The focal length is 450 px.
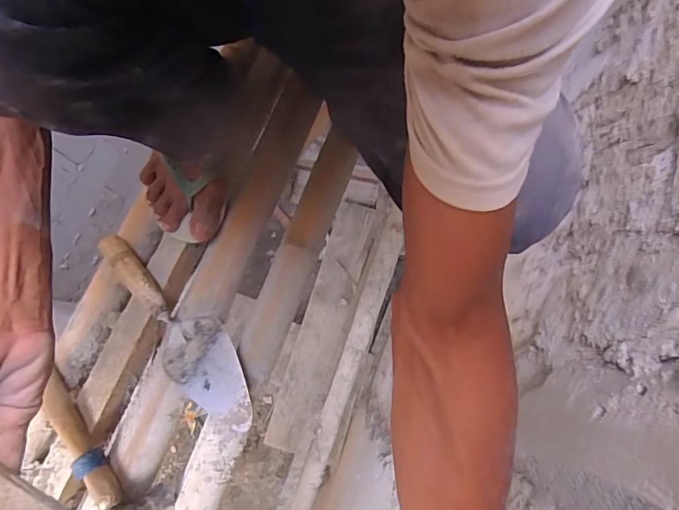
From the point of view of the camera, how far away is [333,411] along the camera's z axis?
3.955 ft

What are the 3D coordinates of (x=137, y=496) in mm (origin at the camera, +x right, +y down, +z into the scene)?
(-234, 279, 523)

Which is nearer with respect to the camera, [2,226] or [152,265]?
[2,226]

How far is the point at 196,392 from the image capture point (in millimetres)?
547

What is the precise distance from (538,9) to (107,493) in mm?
588

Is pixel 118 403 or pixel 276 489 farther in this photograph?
pixel 276 489

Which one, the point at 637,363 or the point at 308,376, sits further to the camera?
the point at 308,376

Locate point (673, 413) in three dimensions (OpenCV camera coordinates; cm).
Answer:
(23.4, 11.1, 31.7)

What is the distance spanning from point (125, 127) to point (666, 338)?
46.7cm

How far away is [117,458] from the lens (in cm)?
52.7

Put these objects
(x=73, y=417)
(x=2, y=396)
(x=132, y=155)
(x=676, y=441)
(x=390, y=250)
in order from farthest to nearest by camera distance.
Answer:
(x=132, y=155), (x=390, y=250), (x=73, y=417), (x=2, y=396), (x=676, y=441)

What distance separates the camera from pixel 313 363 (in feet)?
6.873

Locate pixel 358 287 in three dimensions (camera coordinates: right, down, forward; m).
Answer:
(0.092, 0.155, 2.157)

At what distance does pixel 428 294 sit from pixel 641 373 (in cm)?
23.0

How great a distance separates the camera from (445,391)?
0.294 meters

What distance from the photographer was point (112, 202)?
2.020 metres

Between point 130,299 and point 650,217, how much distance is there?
60.3 cm

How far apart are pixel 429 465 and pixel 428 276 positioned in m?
0.135

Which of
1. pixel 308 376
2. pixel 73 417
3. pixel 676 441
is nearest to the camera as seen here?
pixel 676 441

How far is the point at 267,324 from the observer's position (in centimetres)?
60.3

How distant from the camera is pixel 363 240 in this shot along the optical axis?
2265mm

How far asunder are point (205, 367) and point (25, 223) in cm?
26.2

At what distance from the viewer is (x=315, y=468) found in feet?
4.140
